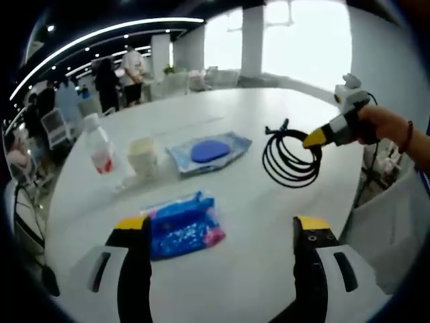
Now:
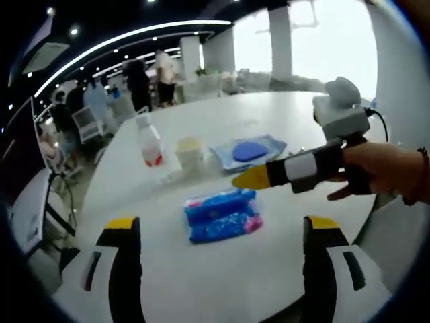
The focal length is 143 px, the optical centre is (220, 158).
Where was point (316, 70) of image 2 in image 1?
[287, 67]
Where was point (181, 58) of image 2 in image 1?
[151, 57]
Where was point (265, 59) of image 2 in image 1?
[234, 57]
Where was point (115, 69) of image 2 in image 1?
[86, 68]
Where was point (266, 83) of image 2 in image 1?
[234, 80]
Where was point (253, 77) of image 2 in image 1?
[221, 75]
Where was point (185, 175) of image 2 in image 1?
[139, 181]
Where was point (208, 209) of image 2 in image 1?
[163, 221]
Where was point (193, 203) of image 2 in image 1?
[146, 214]
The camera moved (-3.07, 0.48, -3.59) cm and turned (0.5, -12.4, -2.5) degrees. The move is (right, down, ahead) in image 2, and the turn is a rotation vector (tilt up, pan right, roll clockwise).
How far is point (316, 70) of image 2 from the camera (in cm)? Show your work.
Same point in image 1: (287, 67)
Lens distortion: too large to triangulate
Depth by eye ≈ 169.6 cm
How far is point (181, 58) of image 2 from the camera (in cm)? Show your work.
Same point in image 1: (151, 57)
Lens distortion: too large to triangulate
Depth by eye ≈ 443.7 cm
